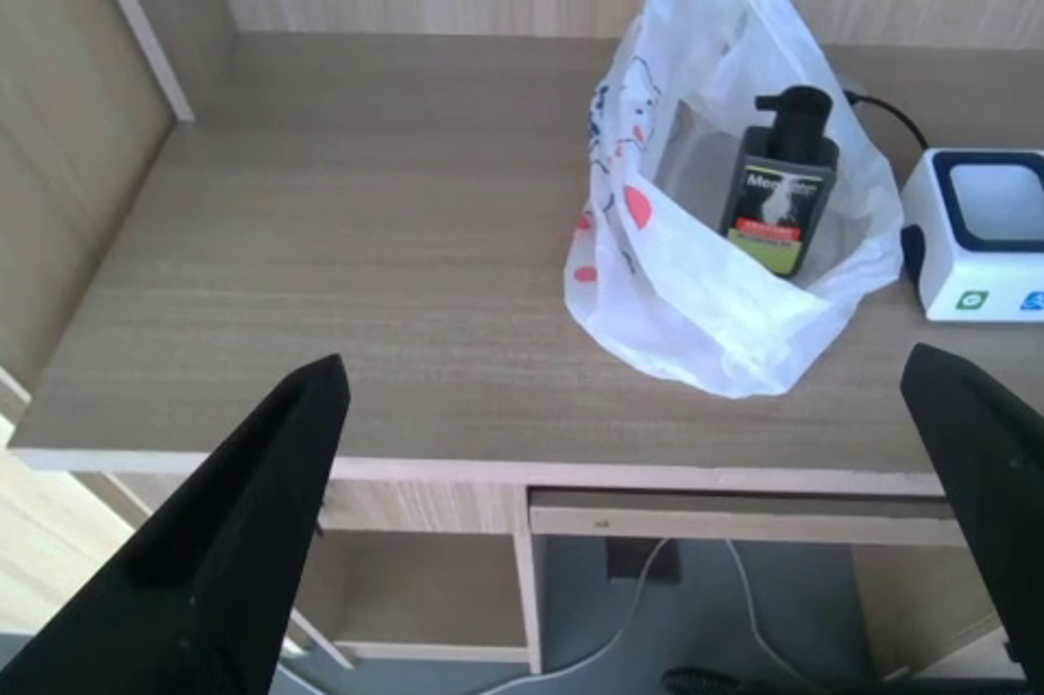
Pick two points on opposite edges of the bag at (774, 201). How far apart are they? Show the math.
True size: about 20.3 cm
Edges: (588, 172), (903, 222)
Size in pixels = sqrt((903 - 588)^2 + (222 - 172)^2) = 319 px
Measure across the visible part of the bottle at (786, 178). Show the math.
True size: about 6.2 cm
Edges: (738, 160), (830, 194)
Size in pixels = sqrt((830 - 738)^2 + (194 - 160)^2) = 98 px
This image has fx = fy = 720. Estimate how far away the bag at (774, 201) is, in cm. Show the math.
Distance from the camera = focal length * true size / size in pixels = 720 * 20.3 / 319 = 45.8 cm
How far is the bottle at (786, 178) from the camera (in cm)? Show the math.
Distance from the camera = focal length * true size / size in pixels = 720 * 6.2 / 98 = 45.6 cm
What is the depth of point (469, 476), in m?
0.438
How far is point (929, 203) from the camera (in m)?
0.490
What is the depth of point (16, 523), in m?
0.644
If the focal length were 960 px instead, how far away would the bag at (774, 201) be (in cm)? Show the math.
Distance from the camera = focal length * true size / size in pixels = 960 * 20.3 / 319 = 61.1 cm
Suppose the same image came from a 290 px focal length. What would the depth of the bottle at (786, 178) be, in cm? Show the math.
Distance from the camera = focal length * true size / size in pixels = 290 * 6.2 / 98 = 18.3 cm
